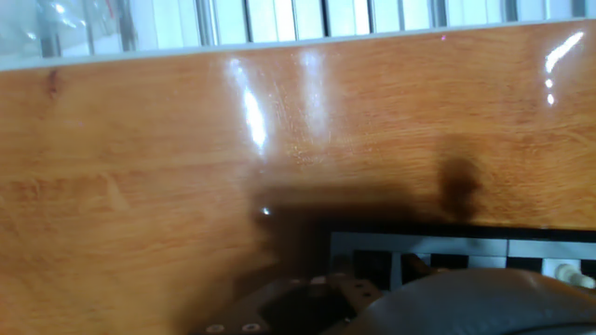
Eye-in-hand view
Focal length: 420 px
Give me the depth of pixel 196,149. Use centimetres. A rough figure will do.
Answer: 25 cm
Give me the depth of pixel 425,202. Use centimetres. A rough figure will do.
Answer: 26 cm
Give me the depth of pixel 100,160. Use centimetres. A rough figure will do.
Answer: 24 cm
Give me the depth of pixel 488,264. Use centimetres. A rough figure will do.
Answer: 25 cm
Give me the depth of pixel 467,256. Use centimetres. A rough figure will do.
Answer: 25 cm
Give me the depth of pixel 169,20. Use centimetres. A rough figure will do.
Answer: 25 cm
